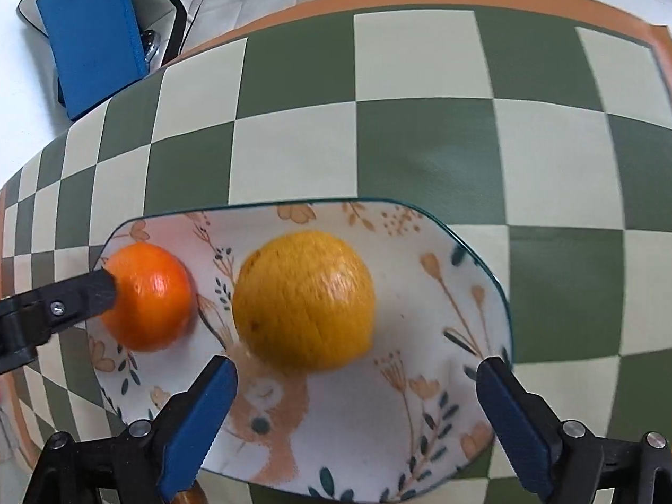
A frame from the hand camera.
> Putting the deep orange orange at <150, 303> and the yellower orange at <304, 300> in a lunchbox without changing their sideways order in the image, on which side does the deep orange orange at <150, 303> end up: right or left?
left
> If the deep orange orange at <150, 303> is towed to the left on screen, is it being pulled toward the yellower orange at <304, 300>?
no
